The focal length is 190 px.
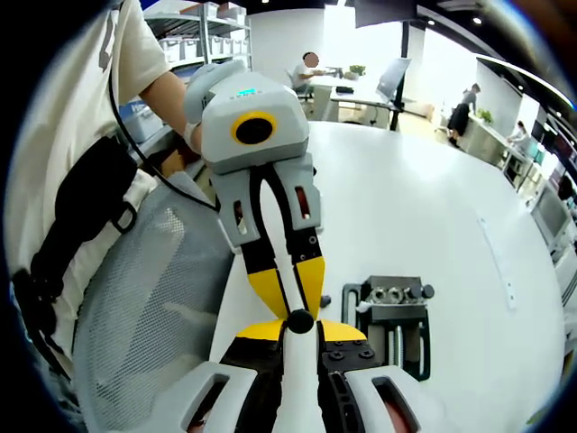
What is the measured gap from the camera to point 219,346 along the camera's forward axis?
8.41 inches

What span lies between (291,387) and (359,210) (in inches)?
12.96

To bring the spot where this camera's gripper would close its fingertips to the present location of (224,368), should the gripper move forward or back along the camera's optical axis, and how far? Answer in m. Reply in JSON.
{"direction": "back", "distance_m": 0.074}

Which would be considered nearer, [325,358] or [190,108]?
[325,358]

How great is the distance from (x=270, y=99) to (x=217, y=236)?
26.2 cm

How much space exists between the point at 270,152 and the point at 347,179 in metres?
0.353

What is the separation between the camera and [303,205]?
5.71 inches

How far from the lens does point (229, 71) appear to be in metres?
0.109

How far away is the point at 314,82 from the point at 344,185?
90.26 inches

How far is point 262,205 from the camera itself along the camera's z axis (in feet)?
1.256

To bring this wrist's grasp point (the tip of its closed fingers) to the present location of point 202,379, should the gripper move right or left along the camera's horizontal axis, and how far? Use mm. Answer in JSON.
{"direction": "left", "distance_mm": 35}

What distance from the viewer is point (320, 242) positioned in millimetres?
322

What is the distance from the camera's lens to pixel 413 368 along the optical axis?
159mm

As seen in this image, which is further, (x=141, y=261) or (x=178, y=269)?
(x=178, y=269)

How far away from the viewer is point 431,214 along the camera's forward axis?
0.358 metres

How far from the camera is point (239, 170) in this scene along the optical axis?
0.138m

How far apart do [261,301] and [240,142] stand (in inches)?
8.76

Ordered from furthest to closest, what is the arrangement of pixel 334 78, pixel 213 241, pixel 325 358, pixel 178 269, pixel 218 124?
pixel 334 78, pixel 213 241, pixel 178 269, pixel 218 124, pixel 325 358

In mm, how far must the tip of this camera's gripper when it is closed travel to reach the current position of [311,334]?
130

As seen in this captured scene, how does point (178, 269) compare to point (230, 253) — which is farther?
point (230, 253)

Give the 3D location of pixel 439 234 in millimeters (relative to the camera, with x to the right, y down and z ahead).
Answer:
(301, 11, 322)

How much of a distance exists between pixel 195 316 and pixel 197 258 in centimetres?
9.5

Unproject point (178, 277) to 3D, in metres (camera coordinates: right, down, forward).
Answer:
(-0.178, 0.073, 0.242)

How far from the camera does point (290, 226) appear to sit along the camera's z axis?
14.4 cm

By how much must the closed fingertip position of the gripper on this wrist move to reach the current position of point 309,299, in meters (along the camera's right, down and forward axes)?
(0.006, -0.009, 0.010)

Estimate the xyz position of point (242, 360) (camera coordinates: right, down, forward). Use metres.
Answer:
(-0.021, 0.052, 0.060)

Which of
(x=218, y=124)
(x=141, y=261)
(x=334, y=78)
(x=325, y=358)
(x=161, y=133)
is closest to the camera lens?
(x=325, y=358)
